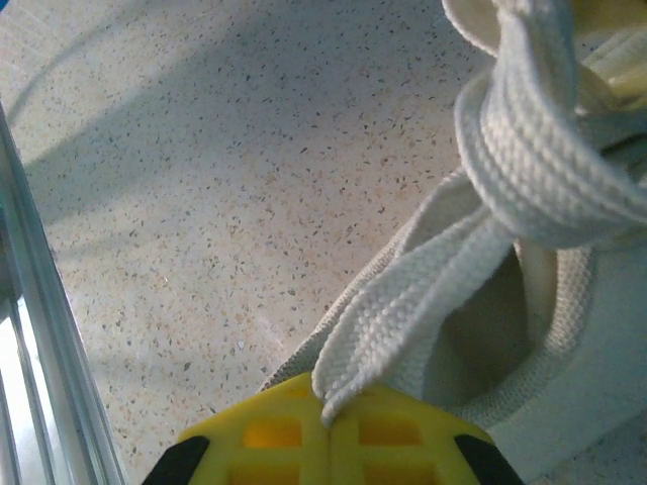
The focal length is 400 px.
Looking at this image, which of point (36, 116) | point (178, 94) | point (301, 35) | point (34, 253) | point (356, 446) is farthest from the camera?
point (36, 116)

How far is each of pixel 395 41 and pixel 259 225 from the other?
0.399ft

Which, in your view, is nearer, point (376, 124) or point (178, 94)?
point (376, 124)

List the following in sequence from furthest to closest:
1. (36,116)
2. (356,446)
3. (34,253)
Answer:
1. (36,116)
2. (34,253)
3. (356,446)

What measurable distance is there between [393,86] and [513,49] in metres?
0.15

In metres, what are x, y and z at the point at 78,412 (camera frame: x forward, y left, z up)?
(0.242, 0.152, -0.103)

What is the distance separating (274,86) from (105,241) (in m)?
0.15

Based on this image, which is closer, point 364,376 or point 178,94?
point 364,376

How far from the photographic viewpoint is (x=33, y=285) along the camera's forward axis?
0.29 metres

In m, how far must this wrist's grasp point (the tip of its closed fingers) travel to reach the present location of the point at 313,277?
0.10

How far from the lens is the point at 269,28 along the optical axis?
252 millimetres

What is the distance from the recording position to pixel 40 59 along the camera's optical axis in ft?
1.24

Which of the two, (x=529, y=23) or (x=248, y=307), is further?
(x=248, y=307)

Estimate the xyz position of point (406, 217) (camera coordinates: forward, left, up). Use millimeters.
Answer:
(181, -37, 13)

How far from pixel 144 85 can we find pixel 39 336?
0.20 m

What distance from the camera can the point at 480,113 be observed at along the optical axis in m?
0.07

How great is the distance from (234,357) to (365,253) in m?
0.09

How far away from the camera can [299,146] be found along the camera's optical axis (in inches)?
8.56

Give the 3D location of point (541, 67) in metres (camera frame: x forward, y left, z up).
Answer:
(0.062, -0.034, 0.028)

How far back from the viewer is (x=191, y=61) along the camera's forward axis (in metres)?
0.28

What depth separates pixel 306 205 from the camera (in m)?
0.21

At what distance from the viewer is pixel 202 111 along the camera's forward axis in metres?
0.26

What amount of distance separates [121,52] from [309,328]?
28.7 centimetres

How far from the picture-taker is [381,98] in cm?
20.3

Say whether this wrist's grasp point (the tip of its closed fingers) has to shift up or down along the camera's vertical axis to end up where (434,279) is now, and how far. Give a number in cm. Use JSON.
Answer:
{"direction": "up", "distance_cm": 2.9}

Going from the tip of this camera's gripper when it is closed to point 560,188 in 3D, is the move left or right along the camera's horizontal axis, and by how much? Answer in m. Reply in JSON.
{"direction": "right", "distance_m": 0.033}

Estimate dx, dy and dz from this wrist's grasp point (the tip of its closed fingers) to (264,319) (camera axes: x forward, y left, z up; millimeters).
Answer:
(106, 32, -2)
